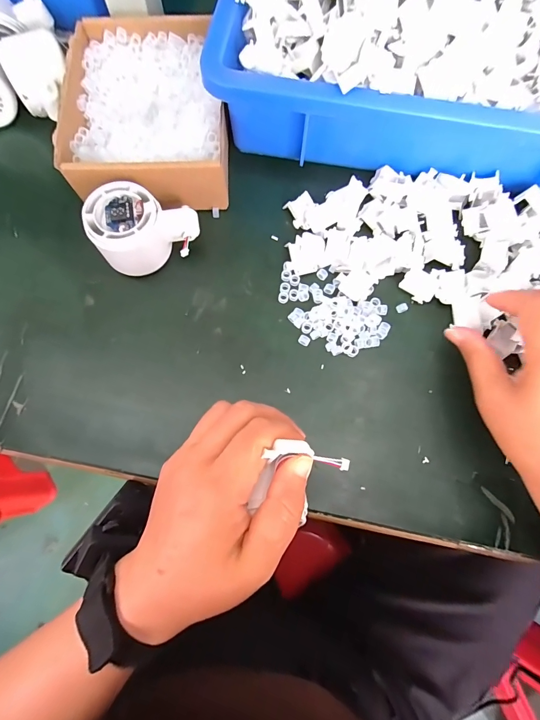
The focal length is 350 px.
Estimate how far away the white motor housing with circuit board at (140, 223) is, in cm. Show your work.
Edges: (83, 229), (200, 229)
Real size ~ 9.7 cm
Size in the image = 200 - 83 = 117 px
Distance = focal length * real size / size in the image = 350 * 9.7 / 117 = 29.0 cm
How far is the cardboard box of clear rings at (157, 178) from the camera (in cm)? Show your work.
Edges: (164, 15), (164, 207)
Real size ~ 17.8 cm
Size in the image = 207 - 15 = 192 px
Distance = focal length * real size / size in the image = 350 * 17.8 / 192 = 32.4 cm
